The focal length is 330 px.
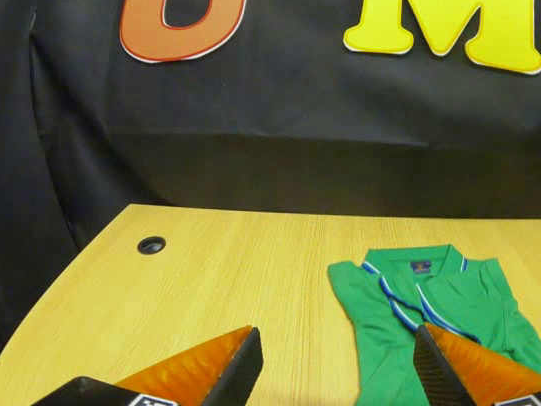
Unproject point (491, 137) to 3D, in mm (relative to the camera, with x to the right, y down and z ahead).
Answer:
(385, -137, 457)

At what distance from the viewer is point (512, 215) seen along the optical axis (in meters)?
0.529

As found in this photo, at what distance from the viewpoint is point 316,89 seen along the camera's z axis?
18.99 inches

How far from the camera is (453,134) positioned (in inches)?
18.40

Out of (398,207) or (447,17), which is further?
(398,207)

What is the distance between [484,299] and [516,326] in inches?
2.75

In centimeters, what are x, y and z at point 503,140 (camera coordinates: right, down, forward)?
(41.3, -13.3, 45.4)

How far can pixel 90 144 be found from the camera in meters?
0.620

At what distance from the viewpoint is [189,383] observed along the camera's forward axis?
0.095m

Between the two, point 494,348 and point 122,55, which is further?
point 122,55

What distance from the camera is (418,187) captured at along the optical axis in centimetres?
53.7

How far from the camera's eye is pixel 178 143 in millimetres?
578

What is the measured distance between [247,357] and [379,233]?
1.535ft

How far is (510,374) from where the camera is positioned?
2.96 inches

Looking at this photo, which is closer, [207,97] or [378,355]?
[378,355]

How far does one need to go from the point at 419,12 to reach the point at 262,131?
13.62 inches

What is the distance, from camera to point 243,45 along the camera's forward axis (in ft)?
1.559

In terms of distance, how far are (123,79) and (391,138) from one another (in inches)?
20.65

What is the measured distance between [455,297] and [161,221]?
53.8cm

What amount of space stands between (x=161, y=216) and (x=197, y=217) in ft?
0.259

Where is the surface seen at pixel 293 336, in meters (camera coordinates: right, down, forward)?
(0.021, 0.184, 0.359)

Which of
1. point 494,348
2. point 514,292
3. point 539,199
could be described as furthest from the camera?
point 539,199

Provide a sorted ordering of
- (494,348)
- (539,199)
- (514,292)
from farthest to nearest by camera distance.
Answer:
1. (539,199)
2. (514,292)
3. (494,348)
